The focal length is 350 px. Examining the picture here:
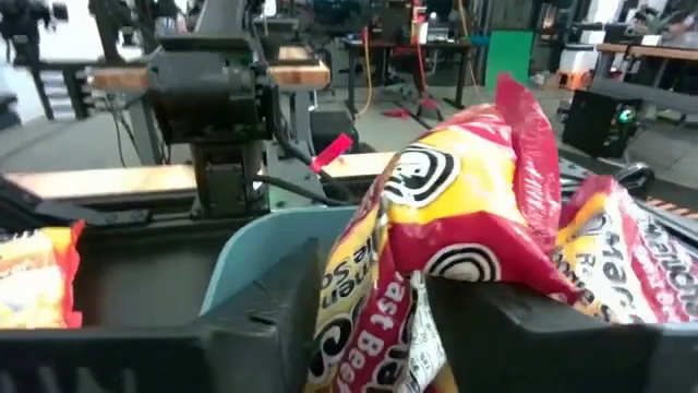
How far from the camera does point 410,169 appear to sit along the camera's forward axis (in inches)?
3.46

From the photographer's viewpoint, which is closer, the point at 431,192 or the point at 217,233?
the point at 431,192

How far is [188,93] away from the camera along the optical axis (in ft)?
0.779

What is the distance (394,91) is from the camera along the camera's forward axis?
166.70 inches

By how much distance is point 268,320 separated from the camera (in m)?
0.060

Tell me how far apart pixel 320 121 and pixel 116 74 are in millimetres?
924

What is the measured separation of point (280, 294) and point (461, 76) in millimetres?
4576

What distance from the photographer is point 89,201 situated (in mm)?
316

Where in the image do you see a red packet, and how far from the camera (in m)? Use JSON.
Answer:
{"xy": [458, 262], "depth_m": 0.076}

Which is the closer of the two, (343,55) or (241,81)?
(241,81)

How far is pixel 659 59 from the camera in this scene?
8.611 ft

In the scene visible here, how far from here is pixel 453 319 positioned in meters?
0.085

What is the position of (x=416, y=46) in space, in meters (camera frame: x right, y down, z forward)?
(0.754, -1.663, 3.942)

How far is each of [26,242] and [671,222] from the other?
1.576ft

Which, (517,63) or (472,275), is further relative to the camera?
(517,63)

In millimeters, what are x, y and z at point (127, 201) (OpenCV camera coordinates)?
(-195, 4, 313)

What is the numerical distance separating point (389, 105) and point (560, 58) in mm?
2118

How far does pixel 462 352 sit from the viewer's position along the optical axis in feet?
0.263
